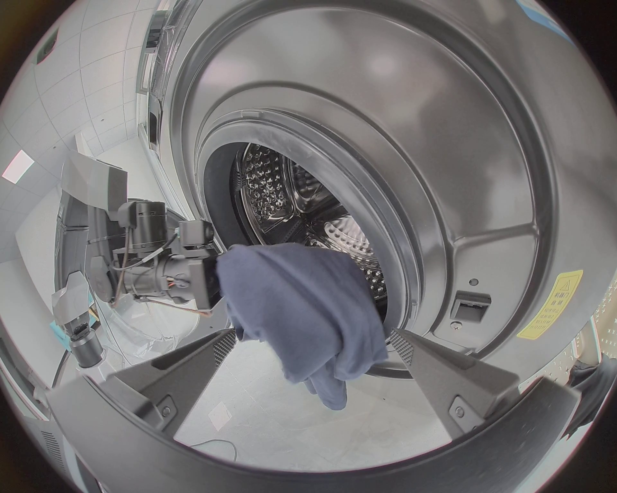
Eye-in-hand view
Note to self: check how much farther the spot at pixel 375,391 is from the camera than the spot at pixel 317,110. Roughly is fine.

Close to 22 cm.

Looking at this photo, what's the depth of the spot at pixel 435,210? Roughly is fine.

The spot at pixel 435,210 sits about 6 cm away.

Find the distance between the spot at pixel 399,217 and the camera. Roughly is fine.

Approximately 8 cm.

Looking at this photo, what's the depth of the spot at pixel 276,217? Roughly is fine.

Approximately 50 cm.

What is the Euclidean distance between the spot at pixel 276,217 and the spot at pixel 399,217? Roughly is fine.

Close to 45 cm.

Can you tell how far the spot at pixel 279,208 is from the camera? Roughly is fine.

Somewhere near 51 cm.

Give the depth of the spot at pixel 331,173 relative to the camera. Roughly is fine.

I'd estimate 8 cm.

